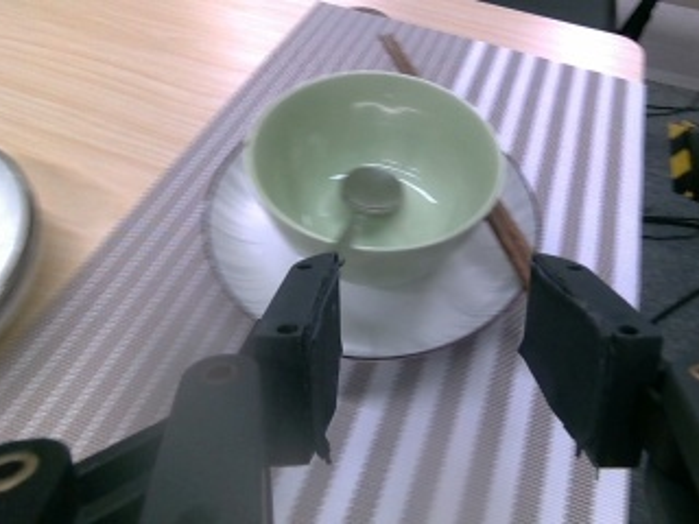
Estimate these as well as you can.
Question: does the white saucer at (411, 317) sit further than 110 mm away from the lens
Reply YES or NO.
Answer: YES.

Question: What's the camera depth reading for the pale green bowl at (378, 153)? Answer in a sentence.
Answer: I'd say 282 mm.

Question: Depth estimate for the spot at (649, 129), please. Tell me briefly.
Answer: About 1306 mm from the camera.

Question: When you look at this photo, can you tell me which of the two, the spot at (184, 293) or the spot at (306, 356), is positioned farther away from the camera that took it? Answer in a sentence.
Answer: The spot at (184, 293) is farther.

Question: Check whether the distance from the camera to the spot at (433, 92) is below 500 mm. Reply YES or NO.
Answer: YES.

Question: Please report the distance between the lens and the spot at (490, 304). Tell me briefly.
Answer: Looks like 232 mm.

Question: Please report the distance between the lens and the spot at (20, 407). Tell me briefly.
Answer: About 233 mm from the camera.

Question: How far is it from the white saucer at (411, 317) over to the spot at (490, 304)? Tell me briefly.
Answer: 40 mm or so.

